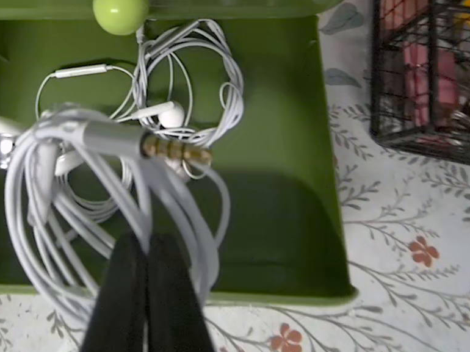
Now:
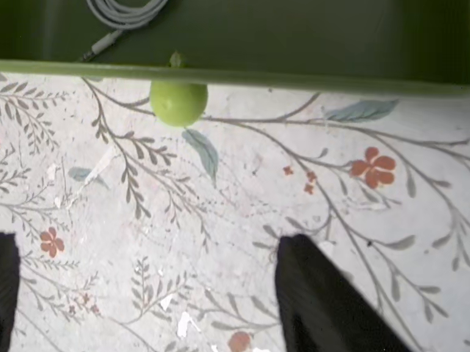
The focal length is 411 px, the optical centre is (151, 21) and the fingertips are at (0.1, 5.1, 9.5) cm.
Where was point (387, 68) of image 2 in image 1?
[294, 278]
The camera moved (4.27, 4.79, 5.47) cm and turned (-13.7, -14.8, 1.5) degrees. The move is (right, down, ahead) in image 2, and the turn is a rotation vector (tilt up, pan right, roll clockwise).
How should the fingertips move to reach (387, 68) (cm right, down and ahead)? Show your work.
Same point in image 1: (294, 278)
Lens distortion: small, but non-square pixels can throw off triangulation
Depth: about 17.2 cm
Right of the camera = (x - centre x) * depth / focal length = (387 - 151) * 17.2 / 411 = 9.9 cm
Down from the camera = (y - centre y) * depth / focal length = (68 - 21) * 17.2 / 411 = 2.0 cm
Offset = (right, down, depth) - fingertips = (9.9, 2.0, 17.2) - (0.1, 5.1, 9.5) = (9.8, -3.1, 7.7) cm
Is that point where the fingertips would close? no
